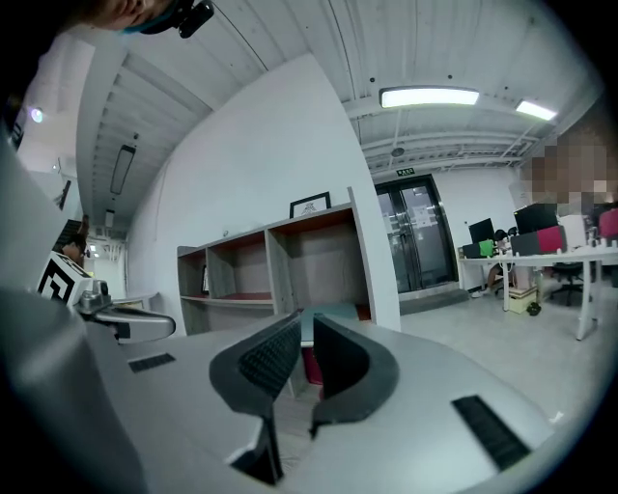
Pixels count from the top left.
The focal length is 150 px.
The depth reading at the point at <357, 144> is 18.8in.
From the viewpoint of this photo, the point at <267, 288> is 21.3in away.
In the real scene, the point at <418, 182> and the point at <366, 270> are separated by 141.7in, point to point.
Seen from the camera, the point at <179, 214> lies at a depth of 35.4in.
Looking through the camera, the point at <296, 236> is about 20.6in away.
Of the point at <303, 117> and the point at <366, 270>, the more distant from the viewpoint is the point at <303, 117>.
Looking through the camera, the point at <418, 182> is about 105.9in away.
